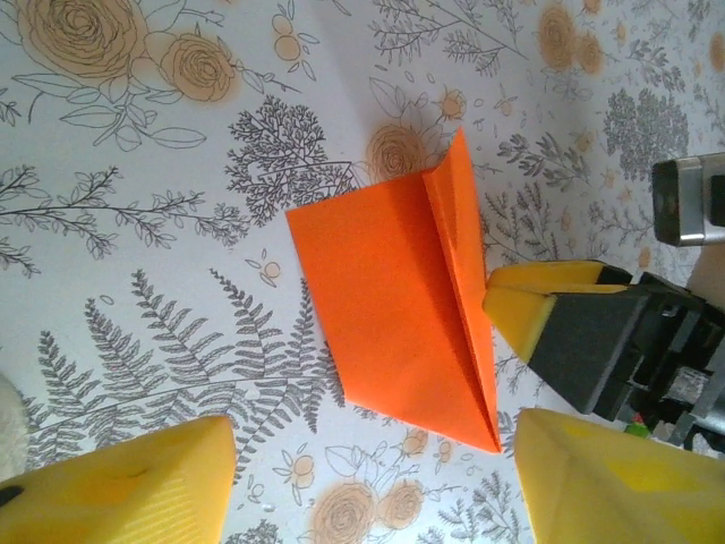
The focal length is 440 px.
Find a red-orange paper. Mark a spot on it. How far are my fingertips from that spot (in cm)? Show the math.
Where the fingertips would meet: pixel (374, 434), depth ≈ 9.4 cm
Red-orange paper: pixel (391, 249), depth ≈ 23.9 cm
Ahead = object depth - fingertip depth = 23.9 - 9.4 = 14.5 cm
Right of the fingertips ≈ 1.2 cm
Down from the fingertips ≈ -4.7 cm
Distance = √(ahead² + right² + down²) = √(14.5² + 1.2² + (-4.7)²) = 15.3 cm
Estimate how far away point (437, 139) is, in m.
0.26
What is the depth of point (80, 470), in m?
0.07
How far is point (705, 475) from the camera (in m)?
0.06
